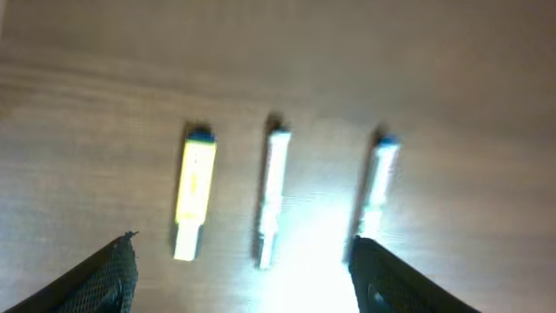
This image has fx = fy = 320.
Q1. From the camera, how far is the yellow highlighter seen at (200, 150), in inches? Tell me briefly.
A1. Around 10.7 in.

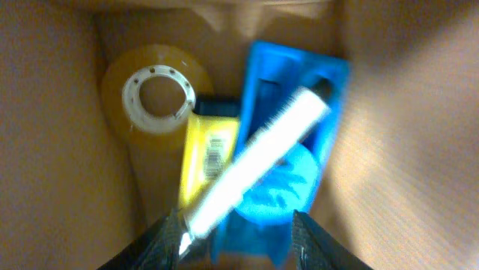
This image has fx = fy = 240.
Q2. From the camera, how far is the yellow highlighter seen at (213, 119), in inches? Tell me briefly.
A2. Around 4.5 in.

